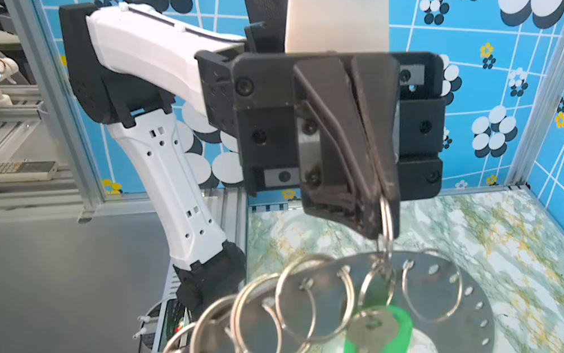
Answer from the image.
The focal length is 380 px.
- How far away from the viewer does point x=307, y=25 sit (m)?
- It's 0.173 meters away.
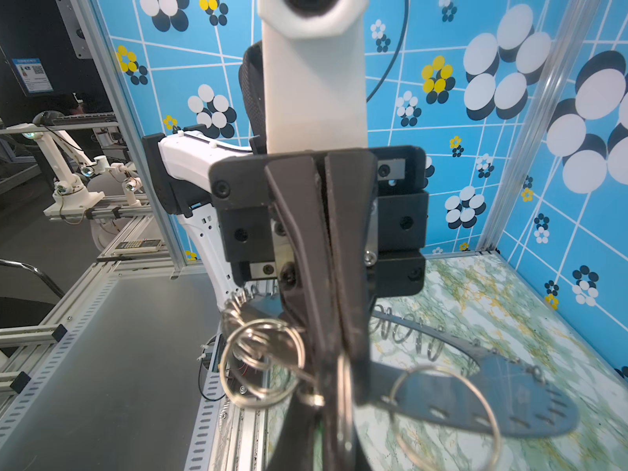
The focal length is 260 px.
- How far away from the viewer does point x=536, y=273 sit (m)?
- It's 0.773 meters away.
